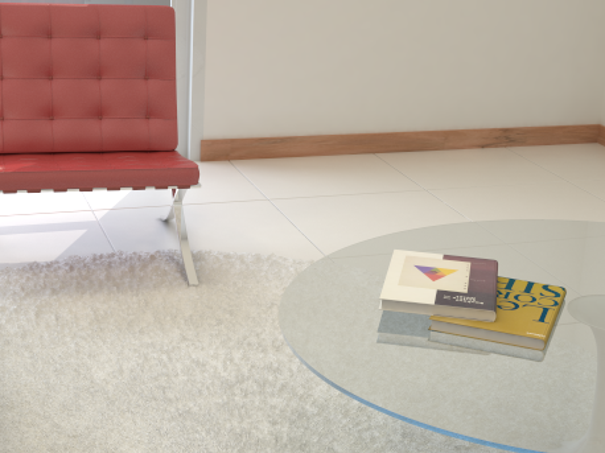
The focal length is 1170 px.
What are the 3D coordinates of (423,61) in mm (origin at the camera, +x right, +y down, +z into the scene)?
(562, -767, 5378)

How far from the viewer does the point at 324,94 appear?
17.3 ft

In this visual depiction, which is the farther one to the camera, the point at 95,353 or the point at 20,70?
the point at 20,70

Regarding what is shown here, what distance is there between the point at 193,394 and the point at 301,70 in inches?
94.8

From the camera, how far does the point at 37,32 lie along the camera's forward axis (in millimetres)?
3950

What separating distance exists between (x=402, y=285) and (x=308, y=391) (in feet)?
1.98

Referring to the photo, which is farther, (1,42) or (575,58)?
(575,58)

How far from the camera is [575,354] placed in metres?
2.46

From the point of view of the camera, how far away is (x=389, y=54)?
5310 mm

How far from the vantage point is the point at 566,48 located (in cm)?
561

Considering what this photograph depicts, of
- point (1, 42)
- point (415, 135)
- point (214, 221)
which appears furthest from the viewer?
point (415, 135)

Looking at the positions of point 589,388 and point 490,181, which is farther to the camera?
point 490,181

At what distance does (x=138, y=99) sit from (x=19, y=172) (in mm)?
645

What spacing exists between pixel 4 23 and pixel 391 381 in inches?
87.2

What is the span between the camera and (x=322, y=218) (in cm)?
450

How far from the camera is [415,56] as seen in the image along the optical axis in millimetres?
5358

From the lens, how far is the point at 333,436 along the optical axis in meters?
2.89

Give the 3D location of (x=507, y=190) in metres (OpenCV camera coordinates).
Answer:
(0.88, -0.15, 4.97)

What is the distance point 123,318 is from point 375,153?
2203 mm

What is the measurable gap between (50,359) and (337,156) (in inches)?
93.9

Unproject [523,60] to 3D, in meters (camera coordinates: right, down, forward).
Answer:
(1.07, -0.80, 5.56)

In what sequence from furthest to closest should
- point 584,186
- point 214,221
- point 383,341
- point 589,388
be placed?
point 584,186
point 214,221
point 383,341
point 589,388

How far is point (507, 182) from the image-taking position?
5085 mm
